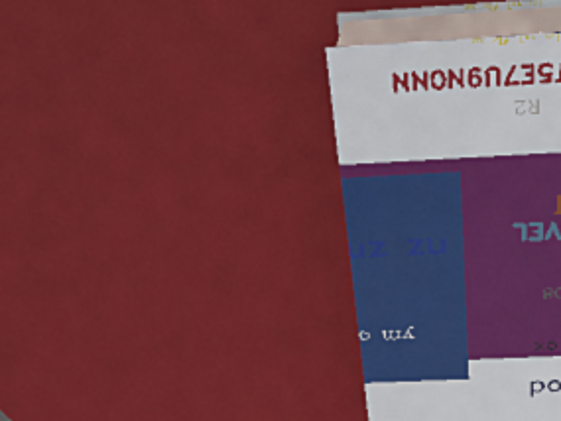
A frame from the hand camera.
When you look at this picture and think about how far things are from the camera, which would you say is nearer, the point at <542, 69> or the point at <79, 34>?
the point at <542, 69>
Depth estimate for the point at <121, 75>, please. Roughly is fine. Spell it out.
nine inches
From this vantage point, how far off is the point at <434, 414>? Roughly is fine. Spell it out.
nine inches
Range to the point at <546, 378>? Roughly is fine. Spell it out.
nine inches
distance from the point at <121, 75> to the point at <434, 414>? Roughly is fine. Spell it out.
five inches
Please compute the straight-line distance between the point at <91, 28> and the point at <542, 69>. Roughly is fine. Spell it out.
five inches
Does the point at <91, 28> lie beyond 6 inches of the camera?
yes
